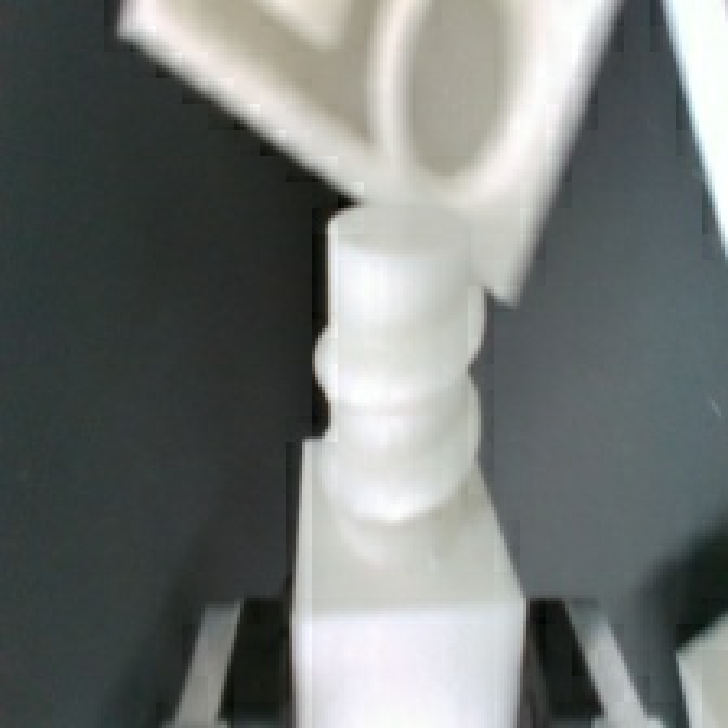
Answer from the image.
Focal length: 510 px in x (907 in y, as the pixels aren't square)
Can you tell how far the point at (661, 229) is from the camera?
(a) 5.9 cm
(b) 53.6 cm
(c) 25.7 cm
(d) 12.4 cm
d
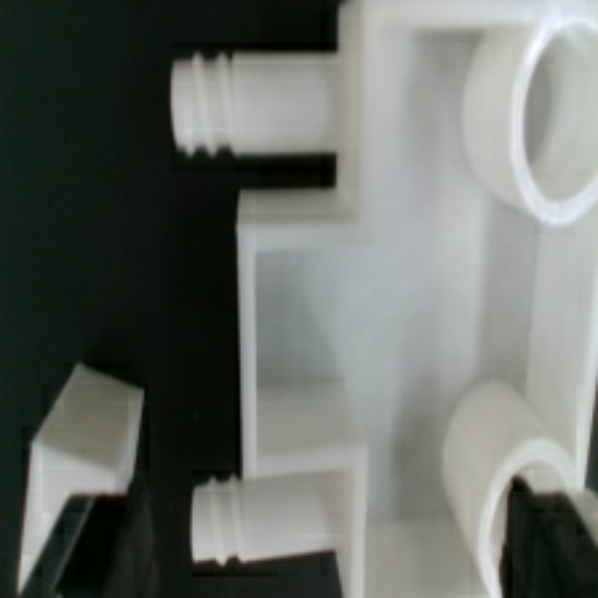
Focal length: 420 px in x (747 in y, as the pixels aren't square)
Can you tell how far the point at (348, 564) is from the camera?
(a) 19.3 cm
(b) 12.4 cm
(c) 30.1 cm
b
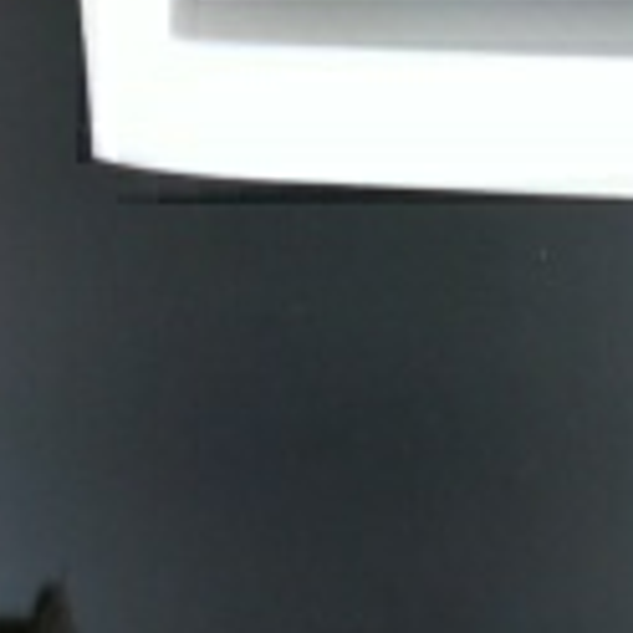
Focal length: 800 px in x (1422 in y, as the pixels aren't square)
Can you tell how far the point at (268, 456) is from the camera?
(a) 90.7 cm
(b) 48.5 cm
(c) 25.9 cm
(d) 13.8 cm
c
